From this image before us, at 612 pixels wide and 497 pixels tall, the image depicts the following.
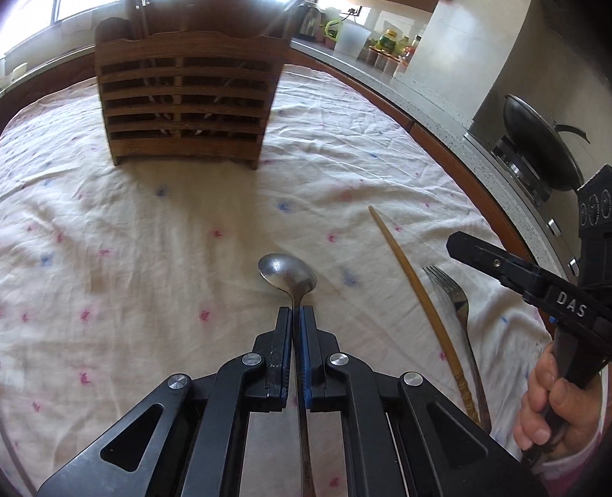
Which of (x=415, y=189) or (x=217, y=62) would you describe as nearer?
(x=217, y=62)

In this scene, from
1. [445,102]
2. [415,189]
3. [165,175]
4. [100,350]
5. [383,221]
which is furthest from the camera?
[445,102]

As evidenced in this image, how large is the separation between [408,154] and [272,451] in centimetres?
38.9

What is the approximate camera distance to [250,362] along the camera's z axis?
0.246 feet

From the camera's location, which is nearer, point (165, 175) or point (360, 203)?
point (165, 175)

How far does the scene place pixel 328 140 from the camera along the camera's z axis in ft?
0.899

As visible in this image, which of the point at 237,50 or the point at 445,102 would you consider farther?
the point at 445,102

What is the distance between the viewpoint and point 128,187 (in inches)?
5.79

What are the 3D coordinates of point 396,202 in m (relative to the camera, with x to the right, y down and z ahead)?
(0.095, -0.048, 0.237)

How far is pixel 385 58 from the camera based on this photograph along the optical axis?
0.749m

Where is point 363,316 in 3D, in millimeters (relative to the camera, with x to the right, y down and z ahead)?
(37, 43, 148)

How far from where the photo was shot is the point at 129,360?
88 millimetres

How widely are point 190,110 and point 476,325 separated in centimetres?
29.6

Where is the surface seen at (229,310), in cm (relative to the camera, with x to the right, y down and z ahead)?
(-4.1, 3.4, 12.4)

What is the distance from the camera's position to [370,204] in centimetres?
22.0

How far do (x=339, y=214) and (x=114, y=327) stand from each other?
0.594ft

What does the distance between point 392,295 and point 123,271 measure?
181mm

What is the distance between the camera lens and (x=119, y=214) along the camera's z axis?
0.131 m

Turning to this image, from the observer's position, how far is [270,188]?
0.191 meters

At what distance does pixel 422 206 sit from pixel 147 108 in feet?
0.940

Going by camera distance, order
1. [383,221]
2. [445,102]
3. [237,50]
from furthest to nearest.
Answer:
1. [445,102]
2. [383,221]
3. [237,50]

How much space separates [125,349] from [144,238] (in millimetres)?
71

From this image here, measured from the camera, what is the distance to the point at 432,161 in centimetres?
35.4
